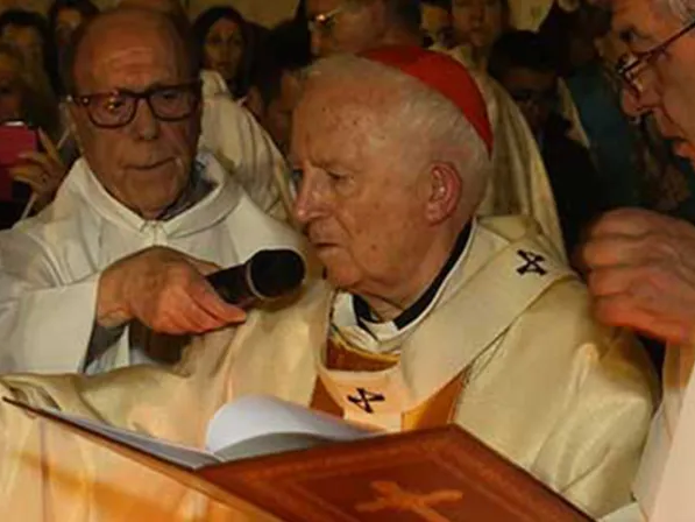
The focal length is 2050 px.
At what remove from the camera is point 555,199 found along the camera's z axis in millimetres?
5424

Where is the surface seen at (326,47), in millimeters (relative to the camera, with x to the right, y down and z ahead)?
(-47, -479, 4586)

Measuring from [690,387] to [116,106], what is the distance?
1.82 meters

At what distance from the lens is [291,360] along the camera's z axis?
3.30m

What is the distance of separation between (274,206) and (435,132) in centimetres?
170

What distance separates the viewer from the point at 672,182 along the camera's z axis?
212 inches

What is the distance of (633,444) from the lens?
116 inches

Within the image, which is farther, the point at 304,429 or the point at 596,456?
the point at 596,456

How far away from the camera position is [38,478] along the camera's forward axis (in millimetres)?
3127

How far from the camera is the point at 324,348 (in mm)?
3221

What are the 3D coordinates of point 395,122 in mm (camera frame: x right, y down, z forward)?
(71, -205, 3035)

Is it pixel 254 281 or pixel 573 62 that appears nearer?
pixel 254 281

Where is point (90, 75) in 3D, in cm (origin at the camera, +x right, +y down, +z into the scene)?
(-50, -36, 395)

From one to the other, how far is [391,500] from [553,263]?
41.9 inches

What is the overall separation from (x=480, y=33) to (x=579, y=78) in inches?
21.2

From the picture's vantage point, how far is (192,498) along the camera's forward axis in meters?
3.12

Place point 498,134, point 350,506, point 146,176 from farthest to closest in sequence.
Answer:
point 498,134
point 146,176
point 350,506

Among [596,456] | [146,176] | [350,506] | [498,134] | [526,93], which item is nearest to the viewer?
[350,506]

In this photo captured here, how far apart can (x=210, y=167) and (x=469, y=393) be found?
123 cm

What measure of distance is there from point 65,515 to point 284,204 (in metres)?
1.70

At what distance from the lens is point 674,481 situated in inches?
93.0

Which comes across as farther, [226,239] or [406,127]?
[226,239]

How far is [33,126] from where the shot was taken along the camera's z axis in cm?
543
